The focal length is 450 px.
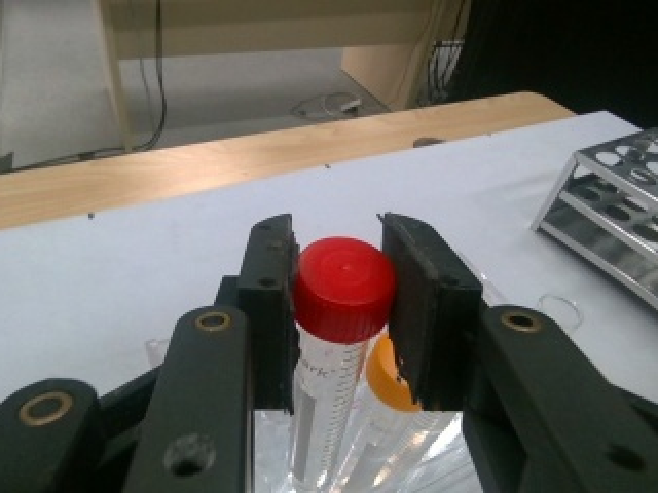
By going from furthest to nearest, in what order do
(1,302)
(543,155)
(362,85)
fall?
1. (362,85)
2. (543,155)
3. (1,302)

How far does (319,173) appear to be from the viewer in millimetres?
390

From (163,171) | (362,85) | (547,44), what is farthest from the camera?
(362,85)

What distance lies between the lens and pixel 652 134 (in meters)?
0.36

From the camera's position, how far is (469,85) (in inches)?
57.09

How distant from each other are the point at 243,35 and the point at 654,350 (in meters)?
1.44

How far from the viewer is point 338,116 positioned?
1.93 meters

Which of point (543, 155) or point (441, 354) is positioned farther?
point (543, 155)

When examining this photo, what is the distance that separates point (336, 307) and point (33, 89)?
2210 millimetres

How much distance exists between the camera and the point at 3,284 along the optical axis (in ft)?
0.84

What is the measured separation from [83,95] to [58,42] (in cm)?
65.9

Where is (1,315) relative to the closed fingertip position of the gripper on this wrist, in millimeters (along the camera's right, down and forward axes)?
(-191, 38, 130)

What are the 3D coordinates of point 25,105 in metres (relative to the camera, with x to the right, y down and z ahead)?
(-1.209, -0.563, 1.676)

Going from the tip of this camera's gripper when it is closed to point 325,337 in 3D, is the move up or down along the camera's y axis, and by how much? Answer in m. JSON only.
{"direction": "down", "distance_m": 0.018}

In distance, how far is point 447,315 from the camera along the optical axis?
7.9 centimetres

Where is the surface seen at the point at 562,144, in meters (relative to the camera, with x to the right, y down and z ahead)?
(0.247, -0.108, 0.494)

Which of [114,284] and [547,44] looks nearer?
[114,284]

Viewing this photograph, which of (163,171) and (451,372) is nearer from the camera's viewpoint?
(451,372)

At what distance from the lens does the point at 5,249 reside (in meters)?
0.28

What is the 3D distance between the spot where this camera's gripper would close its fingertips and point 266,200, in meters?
0.25

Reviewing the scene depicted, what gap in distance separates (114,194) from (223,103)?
5.413 ft

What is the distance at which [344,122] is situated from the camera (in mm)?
508

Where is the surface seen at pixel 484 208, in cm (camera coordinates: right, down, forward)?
(13.0, -3.2, 38.9)

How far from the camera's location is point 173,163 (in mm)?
407

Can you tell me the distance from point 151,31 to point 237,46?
0.927 ft

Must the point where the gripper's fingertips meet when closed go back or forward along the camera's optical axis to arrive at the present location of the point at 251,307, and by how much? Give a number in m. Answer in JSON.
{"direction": "back", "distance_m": 0.036}
